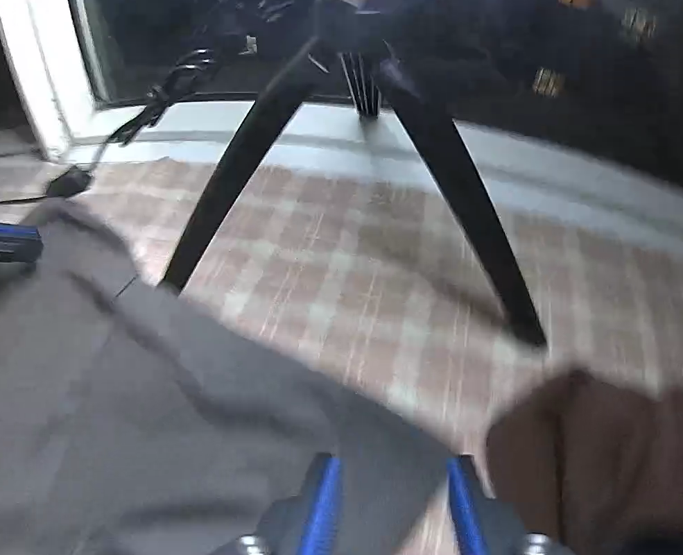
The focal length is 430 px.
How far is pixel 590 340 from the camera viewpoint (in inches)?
8.73

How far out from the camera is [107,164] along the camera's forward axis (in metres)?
0.349

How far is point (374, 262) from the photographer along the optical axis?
259mm

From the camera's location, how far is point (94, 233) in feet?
0.944

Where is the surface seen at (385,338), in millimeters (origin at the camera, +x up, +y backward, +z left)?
(-32, -225, -24)

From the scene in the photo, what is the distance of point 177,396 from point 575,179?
317 mm

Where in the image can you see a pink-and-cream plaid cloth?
(364, 281)

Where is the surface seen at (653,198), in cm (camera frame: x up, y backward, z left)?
(7.9, -28.5, -25.6)

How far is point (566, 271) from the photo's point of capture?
256 mm

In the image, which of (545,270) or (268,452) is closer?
(268,452)

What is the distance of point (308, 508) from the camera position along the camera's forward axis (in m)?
0.089

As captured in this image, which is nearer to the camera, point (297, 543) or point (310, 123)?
point (297, 543)

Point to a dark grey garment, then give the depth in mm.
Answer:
(114,420), 195 mm

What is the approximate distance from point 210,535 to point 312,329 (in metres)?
0.119

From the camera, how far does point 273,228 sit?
27.9 centimetres

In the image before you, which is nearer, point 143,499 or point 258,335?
point 143,499

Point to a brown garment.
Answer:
(669,468)

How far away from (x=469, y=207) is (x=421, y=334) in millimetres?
73

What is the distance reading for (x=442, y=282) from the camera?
24.9 cm

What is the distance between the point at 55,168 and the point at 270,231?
27.2cm
